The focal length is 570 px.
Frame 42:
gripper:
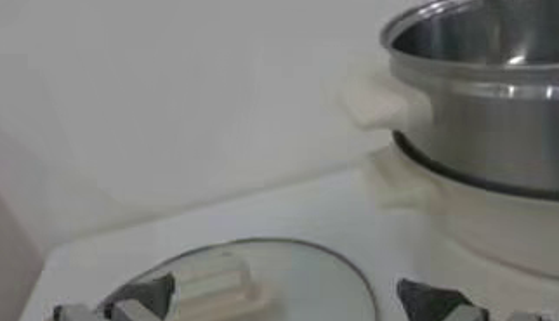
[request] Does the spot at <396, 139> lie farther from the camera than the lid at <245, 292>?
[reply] no
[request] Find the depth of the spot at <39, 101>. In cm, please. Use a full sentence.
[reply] Seen from the camera, the spot at <39, 101> lies at a depth of 67.1cm.
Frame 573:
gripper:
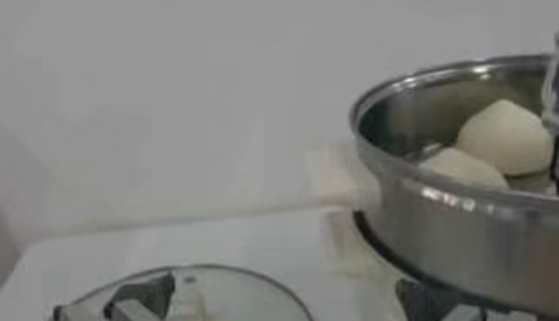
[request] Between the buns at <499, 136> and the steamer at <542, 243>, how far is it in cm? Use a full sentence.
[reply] The 3D distance between the steamer at <542, 243> and the buns at <499, 136> comes to 18.0cm.
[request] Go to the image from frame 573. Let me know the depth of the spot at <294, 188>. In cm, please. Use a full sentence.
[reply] The distance between the lens and the spot at <294, 188> is 75.5cm.
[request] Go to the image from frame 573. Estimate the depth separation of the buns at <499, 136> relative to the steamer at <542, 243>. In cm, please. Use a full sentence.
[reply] The depth gap between the steamer at <542, 243> and the farther buns at <499, 136> is 16.4cm.
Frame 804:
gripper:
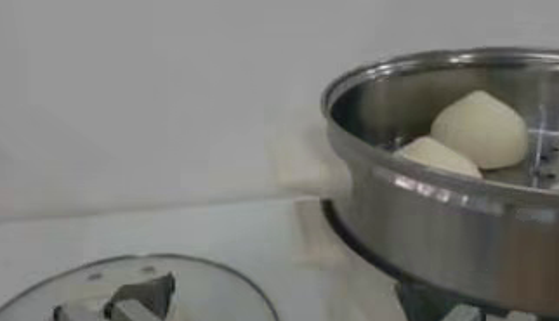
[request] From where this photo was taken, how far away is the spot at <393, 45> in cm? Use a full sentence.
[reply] The camera sees the spot at <393, 45> at a depth of 67.3cm.
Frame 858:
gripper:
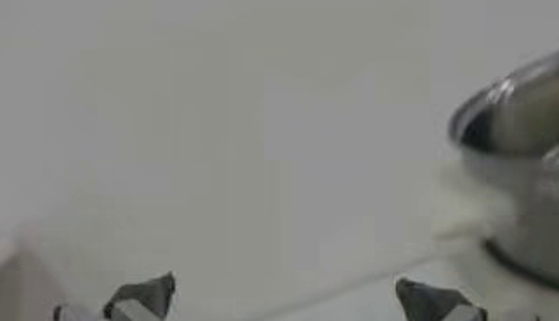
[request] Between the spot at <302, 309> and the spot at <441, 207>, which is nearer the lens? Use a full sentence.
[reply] Of the spot at <302, 309> and the spot at <441, 207>, the one nearer the lens is the spot at <441, 207>.
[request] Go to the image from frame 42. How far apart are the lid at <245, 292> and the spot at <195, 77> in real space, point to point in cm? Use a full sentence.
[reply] The distance from the lid at <245, 292> to the spot at <195, 77> is 29.7cm.
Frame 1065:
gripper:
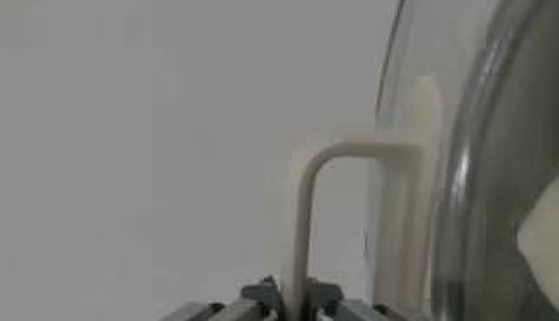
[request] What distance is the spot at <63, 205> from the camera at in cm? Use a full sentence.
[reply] The depth of the spot at <63, 205> is 49.5cm.
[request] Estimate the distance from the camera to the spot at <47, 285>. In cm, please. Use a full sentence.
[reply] The spot at <47, 285> lies at roughly 51.5cm from the camera.
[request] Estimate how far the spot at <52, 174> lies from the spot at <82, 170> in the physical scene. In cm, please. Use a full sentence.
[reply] The distance separating the spot at <82, 170> and the spot at <52, 174> is roughly 2.6cm.
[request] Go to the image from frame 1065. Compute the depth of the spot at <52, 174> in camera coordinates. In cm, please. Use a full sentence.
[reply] Relative to the camera, the spot at <52, 174> sits at a depth of 48.8cm.
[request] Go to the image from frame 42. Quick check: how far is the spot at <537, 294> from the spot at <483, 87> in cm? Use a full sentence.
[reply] Measured point to point, the spot at <537, 294> and the spot at <483, 87> are 13.6cm apart.
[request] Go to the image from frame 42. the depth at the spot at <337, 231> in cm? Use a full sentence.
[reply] Along the camera's viewing axis, the spot at <337, 231> is 60.5cm out.
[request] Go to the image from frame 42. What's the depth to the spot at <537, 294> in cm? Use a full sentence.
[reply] The depth of the spot at <537, 294> is 35.0cm.
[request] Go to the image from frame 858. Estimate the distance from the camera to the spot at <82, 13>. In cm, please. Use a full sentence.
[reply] From where the picture was taken, the spot at <82, 13> is about 61.7cm away.
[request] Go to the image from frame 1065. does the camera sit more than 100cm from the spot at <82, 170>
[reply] no
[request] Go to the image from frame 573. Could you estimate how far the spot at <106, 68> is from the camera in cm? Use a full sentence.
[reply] From where the picture was taken, the spot at <106, 68> is about 68.1cm away.
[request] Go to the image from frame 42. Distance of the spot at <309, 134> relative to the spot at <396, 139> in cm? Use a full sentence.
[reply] The 3D distance between the spot at <396, 139> and the spot at <309, 134> comes to 30.9cm.
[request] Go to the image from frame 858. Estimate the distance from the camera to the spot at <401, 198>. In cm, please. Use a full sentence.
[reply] Measured from the camera, the spot at <401, 198> is 66.8cm away.
